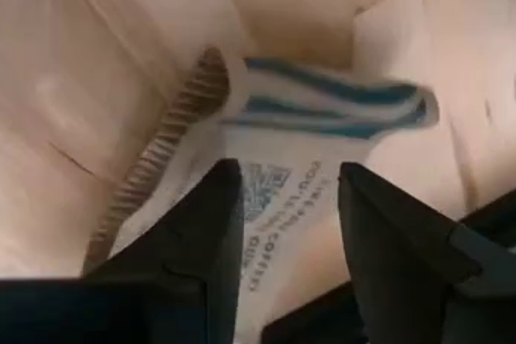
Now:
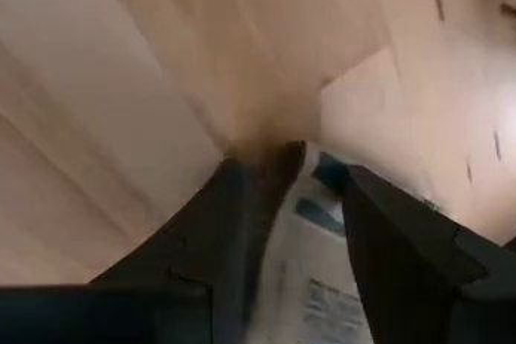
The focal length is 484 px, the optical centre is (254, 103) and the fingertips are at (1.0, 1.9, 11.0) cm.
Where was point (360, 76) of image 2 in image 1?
[390, 8]
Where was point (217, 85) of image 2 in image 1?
[267, 5]
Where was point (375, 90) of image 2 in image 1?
[403, 22]
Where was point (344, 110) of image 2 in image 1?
[374, 38]
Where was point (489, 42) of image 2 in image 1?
out of view
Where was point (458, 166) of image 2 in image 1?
[478, 103]
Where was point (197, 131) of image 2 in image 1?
[247, 43]
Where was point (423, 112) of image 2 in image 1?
[447, 48]
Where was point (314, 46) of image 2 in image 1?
out of view
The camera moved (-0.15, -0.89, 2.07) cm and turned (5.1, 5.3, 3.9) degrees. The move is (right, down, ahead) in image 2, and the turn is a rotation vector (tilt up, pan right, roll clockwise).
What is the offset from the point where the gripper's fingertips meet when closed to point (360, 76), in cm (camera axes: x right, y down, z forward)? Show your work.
Same point in image 1: (390, 8)
Lens distortion: small
Corrected for the turn = (390, 8) rotated by (-5.1, -5.3, -3.9) degrees = (336, 46)
Shift in y = 46 - 76 = -30 px
Pixels from centre = 46 - 103 = -57 px
Depth = (focal length · move down - pixels from centre · move ahead) / shift = (484 · (-0.89) - (-57) · 2.07) / (-30) = (-430.76 - (-117.99)) / (-30) = -312.77 / (-30) = 10.4 cm
Right of the camera = (x - centre x) · depth / focal length = (360 - 254) · 10.4 / 484 = 2.3 cm
Down from the camera = (y - centre y) · depth / focal length = (76 - 103) · 10.4 / 484 = -0.6 cm
From the fingertips = (right, down, depth) - fingertips = (2.3, -0.6, 10.4) - (1.0, 1.9, 11.0) = (1.3, -2.5, -0.6) cm
Between the fingers? no
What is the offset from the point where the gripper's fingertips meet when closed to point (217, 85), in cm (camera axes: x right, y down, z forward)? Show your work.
Same point in image 1: (267, 5)
Lens distortion: small
Corrected for the turn = (267, 5) rotated by (-5.1, -5.3, -3.9) degrees = (217, 50)
Shift in y = 50 - 85 = -35 px
Pixels from centre = 50 - 103 = -53 px
Depth = (focal length · move down - pixels from centre · move ahead) / shift = (484 · (-0.89) - (-53) · 2.07) / (-35) = (-430.76 - (-109.71)) / (-35) = -321.05 / (-35) = 9.2 cm
Right of the camera = (x - centre x) · depth / focal length = (217 - 254) · 9.2 / 484 = -0.7 cm
Down from the camera = (y - centre y) · depth / focal length = (85 - 103) · 9.2 / 484 = -0.3 cm
From the fingertips = (right, down, depth) - fingertips = (-0.7, -0.3, 9.2) - (1.0, 1.9, 11.0) = (-1.7, -2.2, -1.8) cm
Between the fingers? no
